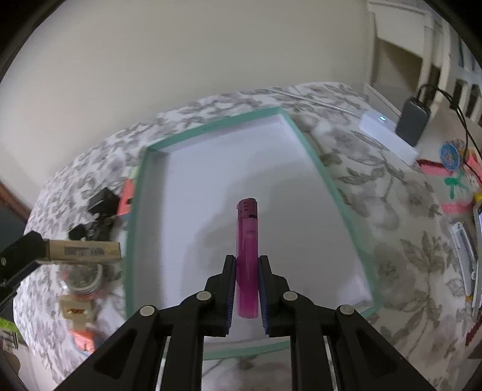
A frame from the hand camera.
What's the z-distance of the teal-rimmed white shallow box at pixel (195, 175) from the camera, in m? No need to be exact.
The estimated depth of the teal-rimmed white shallow box at pixel (195, 175) from the camera is 0.25 m.
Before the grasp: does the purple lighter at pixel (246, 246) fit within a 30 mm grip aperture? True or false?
True.
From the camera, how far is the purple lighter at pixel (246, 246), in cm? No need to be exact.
From where the picture was taken, the purple lighter at pixel (246, 246) is about 12 cm away.
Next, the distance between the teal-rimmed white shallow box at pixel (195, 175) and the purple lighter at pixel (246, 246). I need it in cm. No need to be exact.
The teal-rimmed white shallow box at pixel (195, 175) and the purple lighter at pixel (246, 246) sit about 17 cm from each other.
